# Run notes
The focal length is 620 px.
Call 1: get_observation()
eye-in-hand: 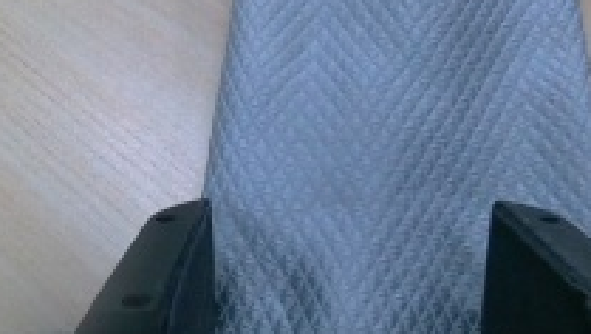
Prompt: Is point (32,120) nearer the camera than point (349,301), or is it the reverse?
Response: Point (349,301)

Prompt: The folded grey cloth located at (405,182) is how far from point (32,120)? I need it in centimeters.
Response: ~8.2 centimetres

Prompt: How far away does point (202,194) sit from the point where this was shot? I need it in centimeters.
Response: ~10.6 centimetres

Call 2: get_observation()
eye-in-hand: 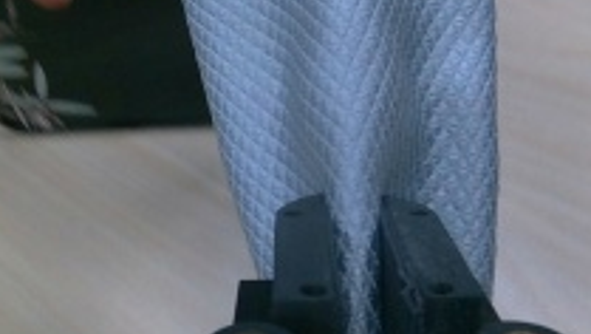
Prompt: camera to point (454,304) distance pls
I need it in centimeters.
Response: ~7.3 centimetres

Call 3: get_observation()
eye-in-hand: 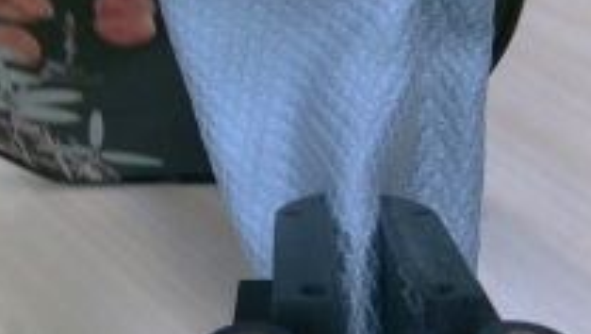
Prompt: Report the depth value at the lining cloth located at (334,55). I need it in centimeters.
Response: ~10.1 centimetres

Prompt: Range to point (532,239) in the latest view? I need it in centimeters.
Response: ~20.6 centimetres

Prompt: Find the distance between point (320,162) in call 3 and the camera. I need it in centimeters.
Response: ~9.9 centimetres

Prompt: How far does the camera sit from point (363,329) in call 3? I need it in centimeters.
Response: ~9.1 centimetres

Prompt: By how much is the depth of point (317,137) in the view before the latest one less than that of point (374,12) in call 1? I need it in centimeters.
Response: 2.1 centimetres

